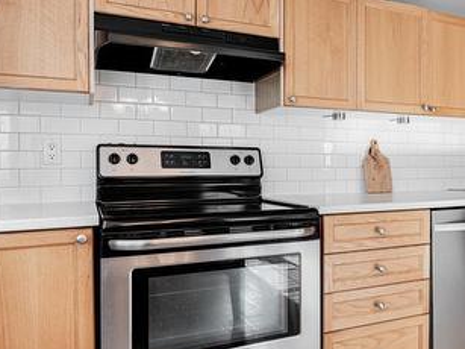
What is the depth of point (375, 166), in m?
2.854
